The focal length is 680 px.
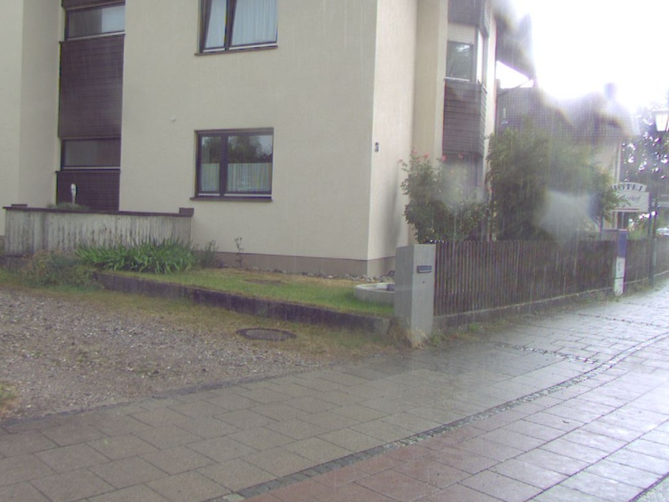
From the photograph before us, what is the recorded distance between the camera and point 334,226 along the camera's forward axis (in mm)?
13157

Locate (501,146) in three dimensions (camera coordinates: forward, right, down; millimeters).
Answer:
(19451, 4352, -2707)

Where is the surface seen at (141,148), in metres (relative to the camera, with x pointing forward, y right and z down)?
(14.33, -4.16, -2.14)

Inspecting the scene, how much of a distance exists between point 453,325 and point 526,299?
2399mm

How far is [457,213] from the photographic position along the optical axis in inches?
565

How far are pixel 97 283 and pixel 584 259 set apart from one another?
856cm

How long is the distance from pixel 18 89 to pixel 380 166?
25.9 ft

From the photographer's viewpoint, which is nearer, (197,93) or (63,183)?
(197,93)

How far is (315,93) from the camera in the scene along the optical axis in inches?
518

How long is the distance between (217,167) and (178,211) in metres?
1.39

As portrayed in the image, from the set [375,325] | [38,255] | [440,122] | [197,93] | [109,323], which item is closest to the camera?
[109,323]

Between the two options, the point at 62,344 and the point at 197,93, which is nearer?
the point at 62,344

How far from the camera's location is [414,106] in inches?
644

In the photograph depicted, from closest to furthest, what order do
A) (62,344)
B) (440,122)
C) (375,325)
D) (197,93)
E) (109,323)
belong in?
(62,344) → (109,323) → (375,325) → (197,93) → (440,122)

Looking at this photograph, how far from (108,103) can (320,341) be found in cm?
928

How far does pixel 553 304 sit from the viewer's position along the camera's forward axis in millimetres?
11783

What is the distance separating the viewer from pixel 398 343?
8059 millimetres

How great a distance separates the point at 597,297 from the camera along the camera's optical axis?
1383 centimetres

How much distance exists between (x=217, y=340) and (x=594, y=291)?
8547 millimetres

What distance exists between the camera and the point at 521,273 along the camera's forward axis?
1067 cm

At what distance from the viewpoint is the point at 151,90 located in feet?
46.6

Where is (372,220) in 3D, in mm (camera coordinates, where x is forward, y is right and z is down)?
(13038, 676, -558)

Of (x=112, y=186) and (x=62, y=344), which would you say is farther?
(x=112, y=186)
